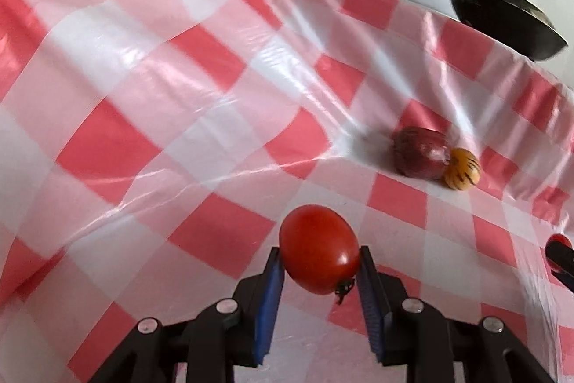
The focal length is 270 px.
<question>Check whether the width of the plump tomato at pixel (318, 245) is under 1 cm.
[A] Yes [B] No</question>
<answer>B</answer>
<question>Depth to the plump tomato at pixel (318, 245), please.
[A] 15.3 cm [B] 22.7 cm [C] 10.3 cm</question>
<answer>C</answer>
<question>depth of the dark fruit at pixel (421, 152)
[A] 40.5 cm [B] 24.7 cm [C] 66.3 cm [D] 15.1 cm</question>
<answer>B</answer>
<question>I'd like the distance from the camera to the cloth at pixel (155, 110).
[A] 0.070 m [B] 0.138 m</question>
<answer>B</answer>
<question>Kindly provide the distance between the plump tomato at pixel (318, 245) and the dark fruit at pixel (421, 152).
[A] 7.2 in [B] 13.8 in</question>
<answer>A</answer>
